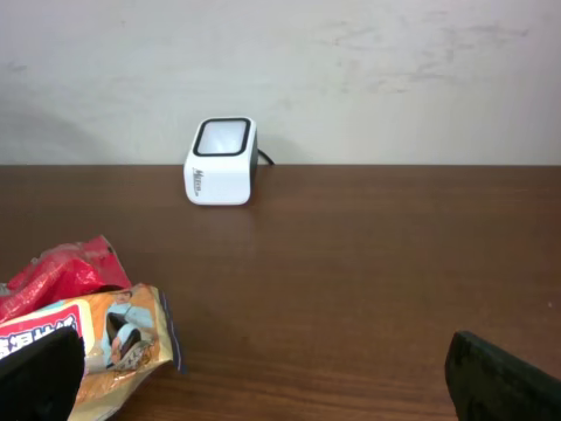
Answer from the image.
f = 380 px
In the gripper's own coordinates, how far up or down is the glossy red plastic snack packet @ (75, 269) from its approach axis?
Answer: 11.5 centimeters down
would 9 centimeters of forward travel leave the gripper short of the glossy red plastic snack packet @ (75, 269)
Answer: yes
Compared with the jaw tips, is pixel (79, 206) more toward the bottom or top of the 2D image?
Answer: top
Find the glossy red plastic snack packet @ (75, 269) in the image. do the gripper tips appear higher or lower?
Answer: lower
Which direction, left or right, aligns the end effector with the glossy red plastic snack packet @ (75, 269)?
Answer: left
